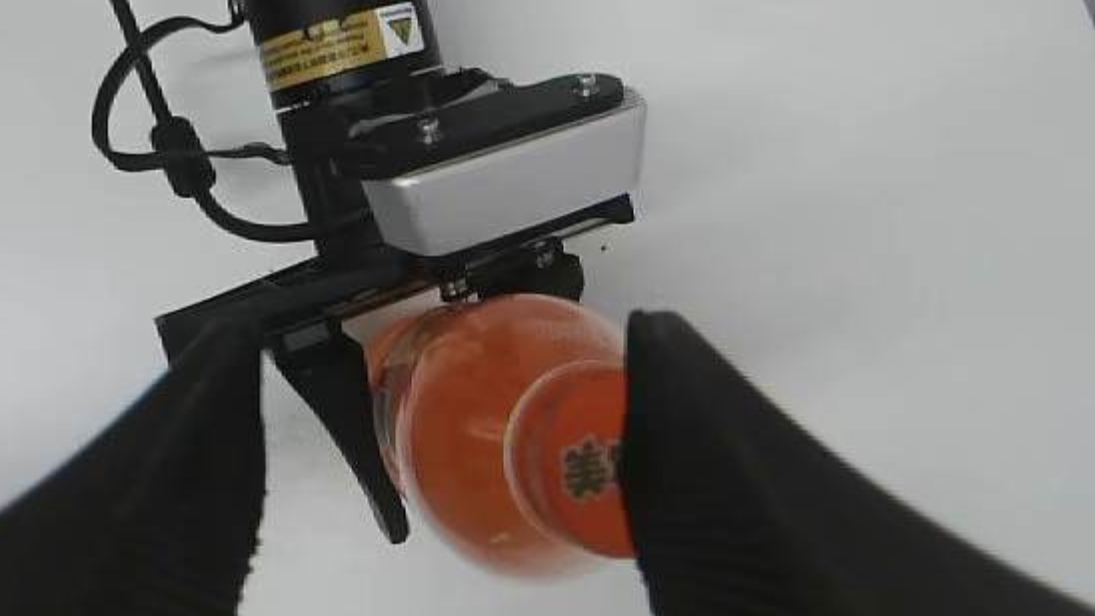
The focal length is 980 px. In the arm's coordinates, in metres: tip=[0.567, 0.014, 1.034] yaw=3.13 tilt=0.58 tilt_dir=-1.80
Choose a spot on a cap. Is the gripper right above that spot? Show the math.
Cap: at (568, 441)
Spot straight below the gripper: (369, 362)
Error right in the image ≈ 0.021 m
Error up in the image ≈ -0.009 m
Image right, in the arm's axes = (cos(yaw), sin(yaw)) = (cos(3.13), sin(3.13)) = (-1.000, 0.012)
Image up, in the arm's axes = (-sin(yaw), cos(yaw)) = (-0.012, -1.000)
Move = error right × image right + error up × image up = 0.021 × (-1.000, 0.012) + (-0.009) × (-0.012, -1.000) = (-0.021, 0.009) m
Goal = tip + move = (0.567, 0.014) + (-0.021, 0.009) = (0.546, 0.023) m
Length of the move = √((-0.021)² + 0.009²) = 0.023 m
Lined up (within 0.02 m)? 0.023 ≥ 0.02, so no
